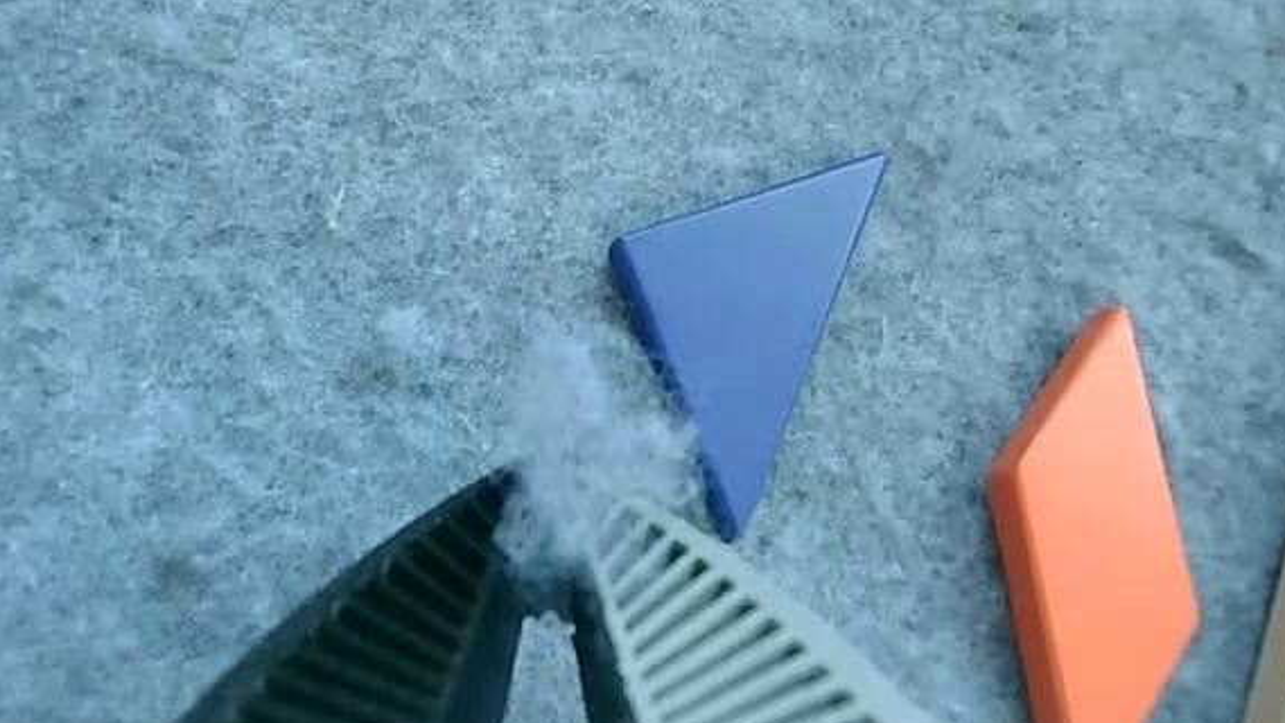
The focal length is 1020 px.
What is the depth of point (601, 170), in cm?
15.6
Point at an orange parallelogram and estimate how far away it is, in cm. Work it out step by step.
Location: (1091, 559)
Endpoints: (1005, 580), (1185, 544)
Apparent size = √((1185 − 1005)² + (580 − 544)²) = 184 px
Physical size ≈ 2.6 cm
Depth = focal length × physical size / apparent size = 1020 × 2.6 / 184 = 14.4 cm
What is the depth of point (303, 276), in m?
0.146
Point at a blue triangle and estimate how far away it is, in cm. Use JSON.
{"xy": [748, 310], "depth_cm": 14.6}
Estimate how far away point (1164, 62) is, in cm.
17.5
